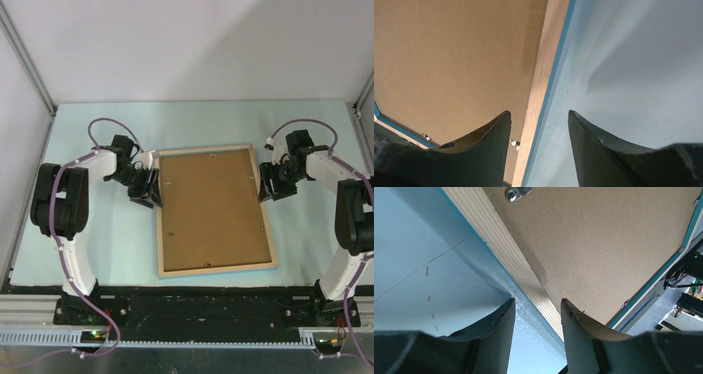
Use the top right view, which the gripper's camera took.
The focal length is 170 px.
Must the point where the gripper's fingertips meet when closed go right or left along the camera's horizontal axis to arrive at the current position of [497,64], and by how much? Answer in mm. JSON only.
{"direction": "left", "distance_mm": 42}

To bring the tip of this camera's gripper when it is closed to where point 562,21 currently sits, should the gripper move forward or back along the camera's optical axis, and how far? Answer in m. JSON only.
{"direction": "back", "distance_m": 0.030}

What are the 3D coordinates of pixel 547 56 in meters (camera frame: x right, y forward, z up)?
(0.007, 0.136, 0.031)

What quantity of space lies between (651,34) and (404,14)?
0.243 metres

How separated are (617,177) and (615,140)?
0.93 inches

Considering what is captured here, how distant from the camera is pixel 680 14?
0.106 m

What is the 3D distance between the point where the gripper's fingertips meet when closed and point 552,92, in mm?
31

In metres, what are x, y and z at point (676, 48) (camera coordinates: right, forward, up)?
(0.095, 0.115, 0.032)

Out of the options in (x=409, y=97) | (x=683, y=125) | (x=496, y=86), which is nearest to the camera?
(x=683, y=125)

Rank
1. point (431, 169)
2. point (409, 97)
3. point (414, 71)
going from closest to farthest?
point (431, 169) → point (414, 71) → point (409, 97)

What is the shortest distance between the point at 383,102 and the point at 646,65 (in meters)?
0.428

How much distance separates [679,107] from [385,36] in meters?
0.334

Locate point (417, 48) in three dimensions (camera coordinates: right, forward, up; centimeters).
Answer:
(-15.1, 20.3, 5.6)

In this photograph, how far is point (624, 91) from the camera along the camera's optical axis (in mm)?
143

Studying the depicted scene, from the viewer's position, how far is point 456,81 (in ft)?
0.672

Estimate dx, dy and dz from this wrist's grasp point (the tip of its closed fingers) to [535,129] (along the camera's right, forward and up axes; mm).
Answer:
(-4, 31, -21)

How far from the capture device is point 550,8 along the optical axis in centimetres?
11.7

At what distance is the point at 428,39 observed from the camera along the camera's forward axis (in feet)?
0.616

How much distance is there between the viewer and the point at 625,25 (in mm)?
120

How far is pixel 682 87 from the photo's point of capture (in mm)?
125

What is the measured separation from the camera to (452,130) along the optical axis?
26.8 centimetres

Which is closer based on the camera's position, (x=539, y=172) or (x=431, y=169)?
(x=431, y=169)

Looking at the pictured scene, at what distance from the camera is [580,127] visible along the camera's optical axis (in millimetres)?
105

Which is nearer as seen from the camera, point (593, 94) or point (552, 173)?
point (593, 94)

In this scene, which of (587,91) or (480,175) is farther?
(587,91)

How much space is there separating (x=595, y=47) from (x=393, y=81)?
0.306 m
